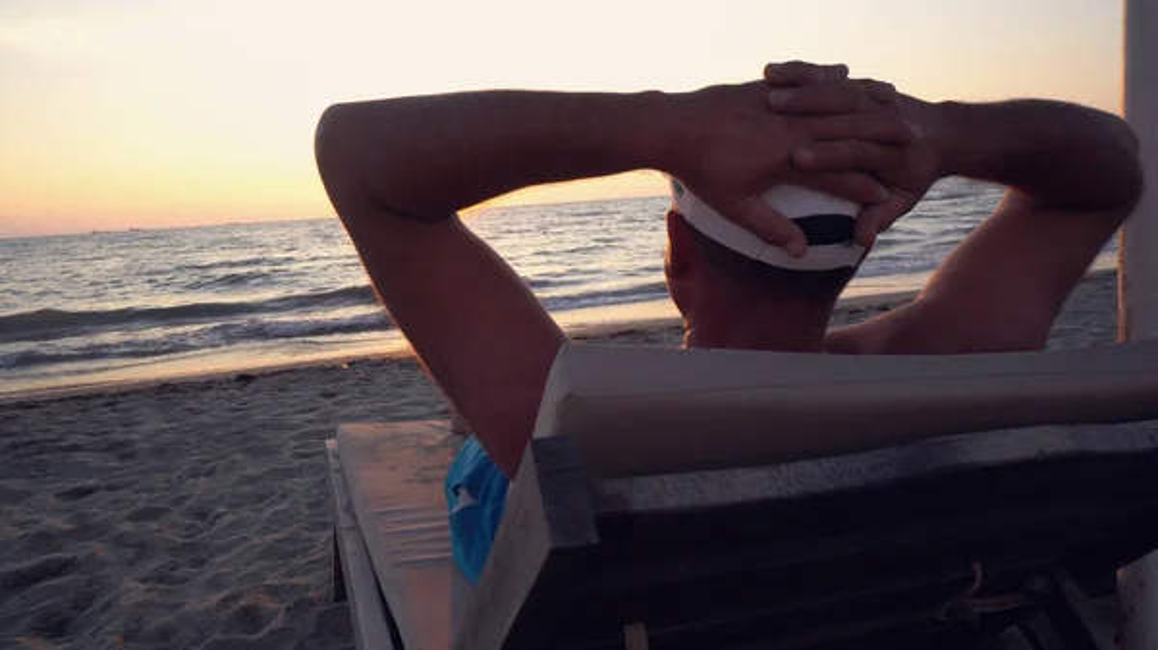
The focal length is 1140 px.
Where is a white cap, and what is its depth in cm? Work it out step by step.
Position in the image: (786, 207)
Opposite edges: (676, 207), (863, 247)
Apparent size = √((863 − 676)² + (247 − 207)²) = 191 px
Actual size ≈ 18.5 cm
Distance from the camera = focal length × actual size ÷ apparent size = 1140 × 18.5 ÷ 191 = 110.4 cm
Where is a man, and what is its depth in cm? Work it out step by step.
Position in the image: (728, 172)
Opposite edges: (363, 259), (1139, 189)
Apparent size = √((1139 − 363)² + (259 − 189)²) = 779 px
Actual size ≈ 74.0 cm
Distance from the camera = focal length × actual size ÷ apparent size = 1140 × 74.0 ÷ 779 = 108.3 cm
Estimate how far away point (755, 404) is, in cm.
90.9
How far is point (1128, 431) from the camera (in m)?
1.023
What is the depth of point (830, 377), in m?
0.943
